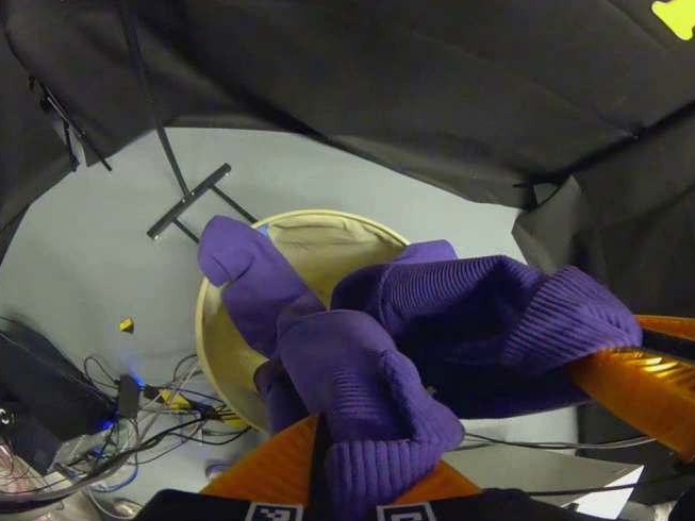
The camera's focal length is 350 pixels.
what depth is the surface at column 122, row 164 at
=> 36.3 in.
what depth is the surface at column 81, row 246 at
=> 31.2 in.
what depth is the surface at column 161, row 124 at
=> 22.6 in.
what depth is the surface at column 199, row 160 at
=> 39.3 in.
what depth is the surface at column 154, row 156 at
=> 37.7 in.
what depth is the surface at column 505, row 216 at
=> 49.2 in.
